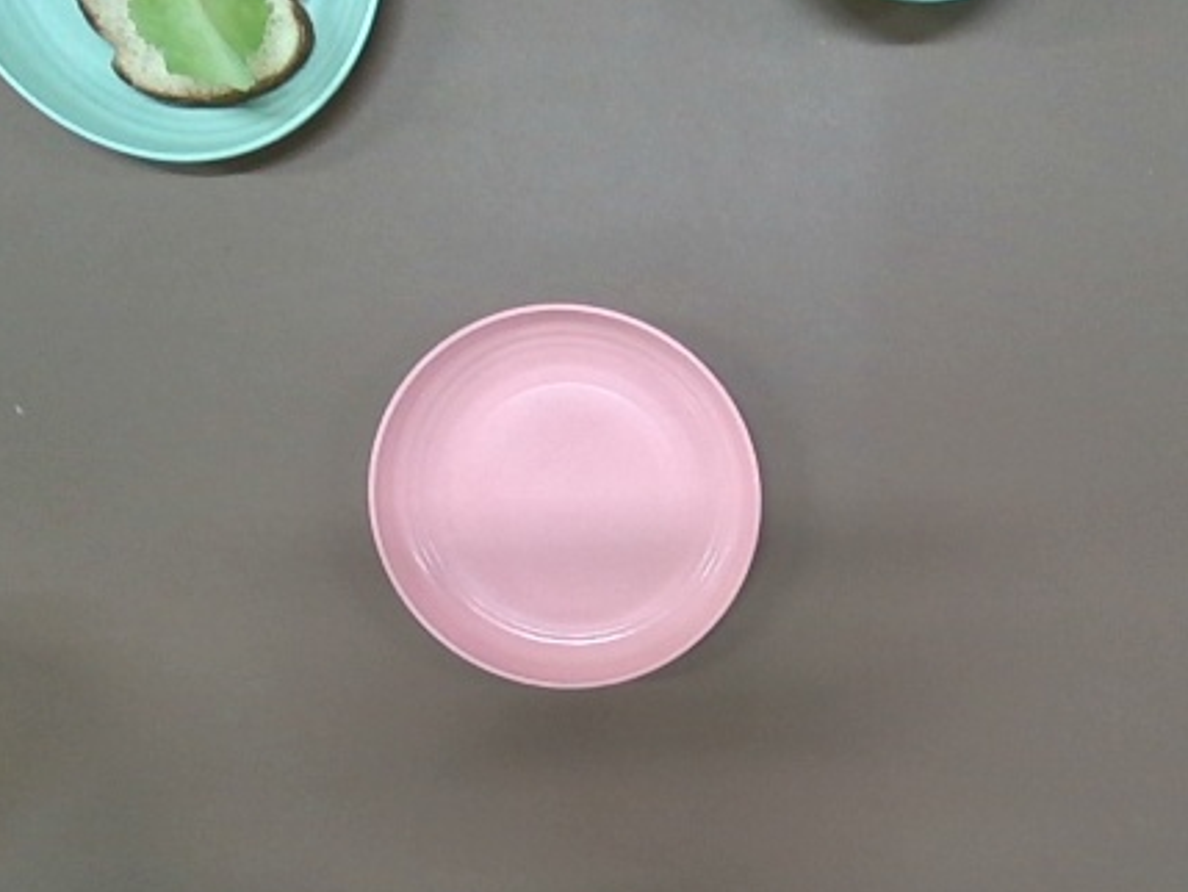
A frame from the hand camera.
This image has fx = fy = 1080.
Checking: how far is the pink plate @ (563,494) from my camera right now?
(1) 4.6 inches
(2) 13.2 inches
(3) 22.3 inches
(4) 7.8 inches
3
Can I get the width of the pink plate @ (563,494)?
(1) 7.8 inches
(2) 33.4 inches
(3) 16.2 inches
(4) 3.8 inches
1
